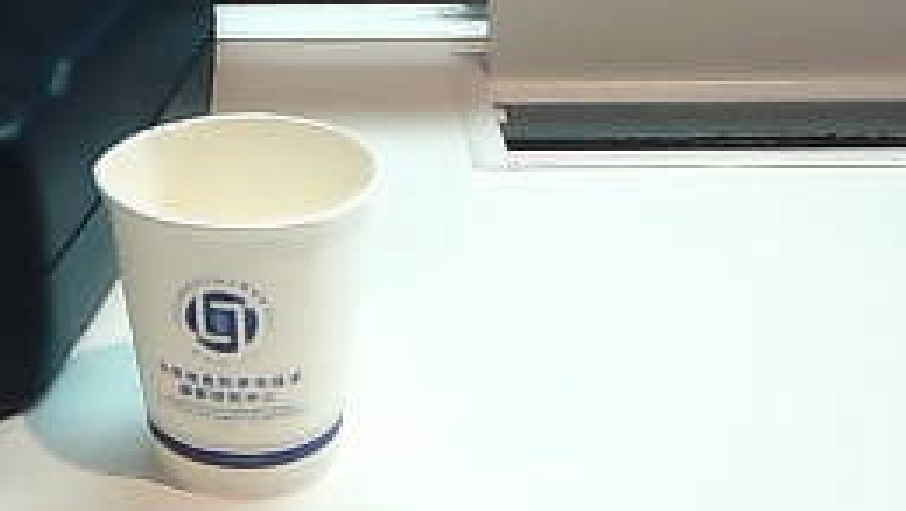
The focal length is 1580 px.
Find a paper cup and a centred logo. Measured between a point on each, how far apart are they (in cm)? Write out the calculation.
Paper cup: at (253, 369), depth ≈ 40.2 cm
Centred logo: at (222, 309), depth ≈ 39.3 cm
Offset across the image ≈ 1.8 cm
Depth offset = 40.2 − 39.3 = 0.9 cm
Straight-line distance = √(offset across the image² + depth offset²) = √(1.8² + 0.9²) = 2.0 cm
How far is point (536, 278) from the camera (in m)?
0.533
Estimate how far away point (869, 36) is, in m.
0.699
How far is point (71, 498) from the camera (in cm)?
42.3
